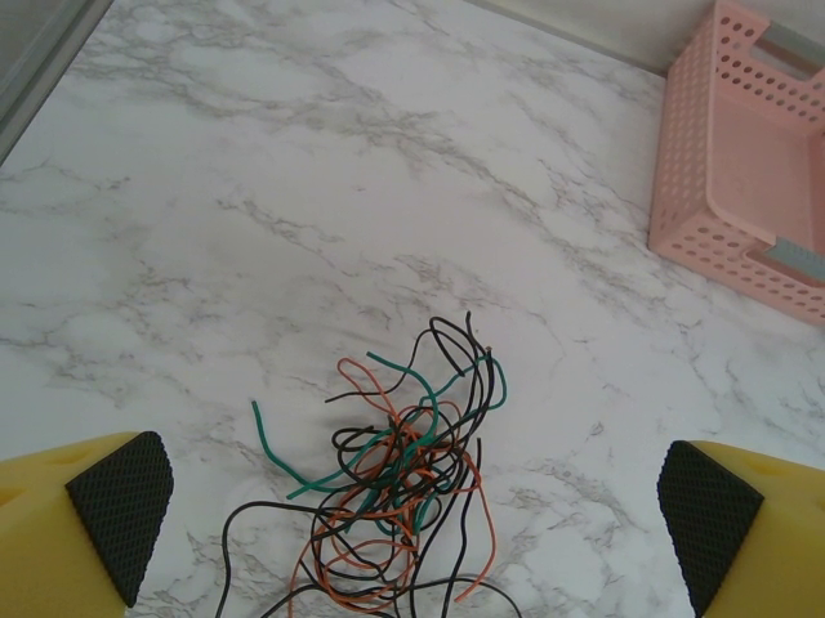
[request] What direction, left or right, puts the gripper in line with the pink basket @ [712, 225]?
[reply] right
[request] Along the line the hand is pointing, how far ahead of the fingertips does the pink basket @ [712, 225] lie? No need to be exact.
[reply] 32 centimetres
